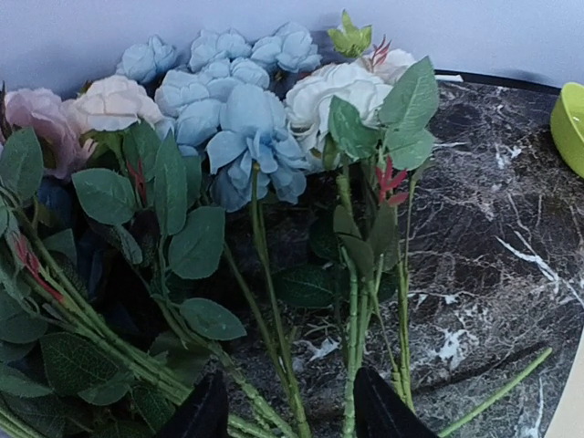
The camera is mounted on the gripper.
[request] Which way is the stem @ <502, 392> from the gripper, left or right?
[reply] Hmm, right.
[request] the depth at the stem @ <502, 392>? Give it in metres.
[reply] Close to 0.164m.
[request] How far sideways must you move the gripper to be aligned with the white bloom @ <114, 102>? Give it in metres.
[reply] 0.107m left, roughly.
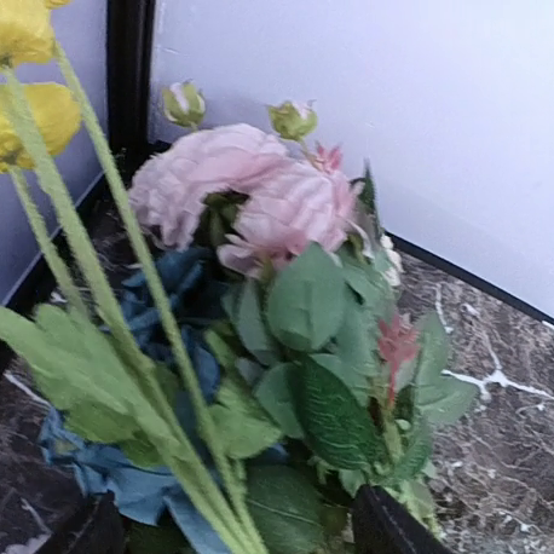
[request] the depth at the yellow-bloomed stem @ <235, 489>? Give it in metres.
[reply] Close to 0.139m.
